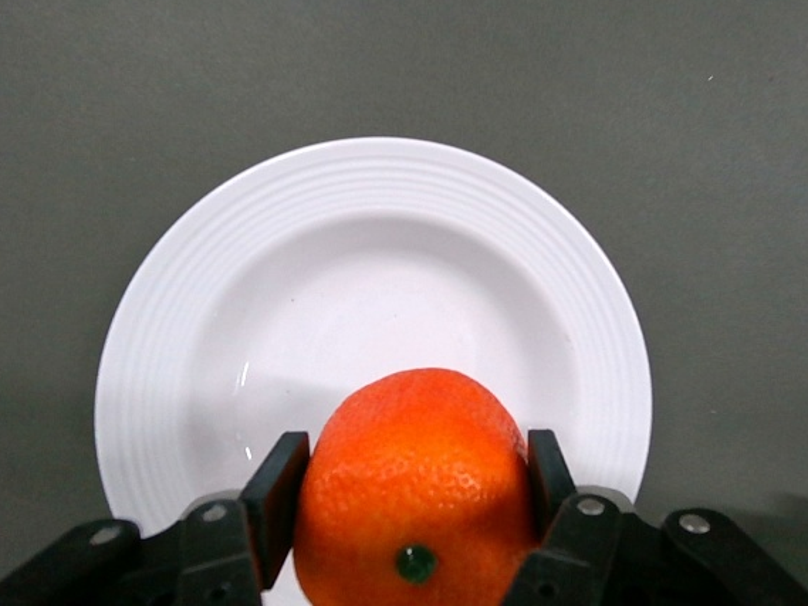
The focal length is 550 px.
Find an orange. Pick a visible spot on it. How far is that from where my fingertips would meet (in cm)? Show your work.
Where the fingertips would meet: pixel (420, 479), depth ~ 16.4 cm
Orange: pixel (413, 517), depth ~ 12.3 cm
Forward = object depth - fingertip depth = 12.3 - 16.4 = -4.1 cm
Right of the fingertips ~ 0.1 cm
Down from the fingertips ~ -0.7 cm
Distance = sqrt(forward**2 + right**2 + down**2) = sqrt((-4.1)**2 + 0.1**2 + (-0.7)**2) = 4.2 cm
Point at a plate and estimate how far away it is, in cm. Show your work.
Position in the image: (351, 261)
Edges: (104, 348), (632, 308)
Size in pixels = sqrt((632 - 104)**2 + (348 - 308)**2) = 530 px
True size ~ 21.0 cm
Depth = focal length * true size / size in pixels = 550 * 21.0 / 530 = 21.8 cm
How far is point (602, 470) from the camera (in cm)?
22.9
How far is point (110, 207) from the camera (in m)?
0.242
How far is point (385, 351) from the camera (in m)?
0.241
